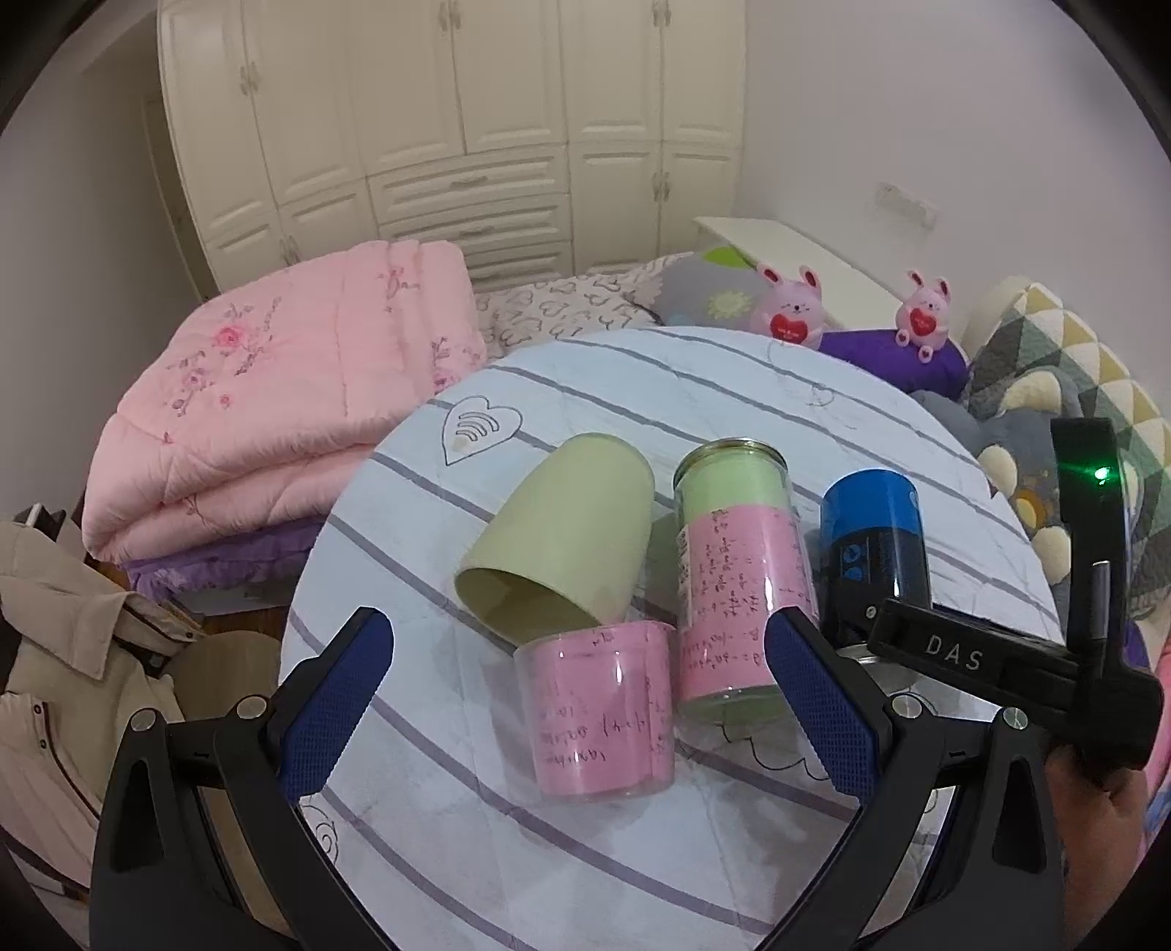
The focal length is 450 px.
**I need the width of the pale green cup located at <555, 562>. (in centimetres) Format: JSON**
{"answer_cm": 7.0}

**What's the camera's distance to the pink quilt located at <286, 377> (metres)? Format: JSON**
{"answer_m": 0.694}

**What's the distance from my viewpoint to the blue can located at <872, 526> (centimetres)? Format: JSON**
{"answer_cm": 19.5}

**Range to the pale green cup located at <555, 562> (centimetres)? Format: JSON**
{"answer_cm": 17.6}

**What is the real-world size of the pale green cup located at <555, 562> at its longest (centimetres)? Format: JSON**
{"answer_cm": 12.0}

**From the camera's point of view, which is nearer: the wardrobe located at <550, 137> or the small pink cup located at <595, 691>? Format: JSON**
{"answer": "small pink cup"}

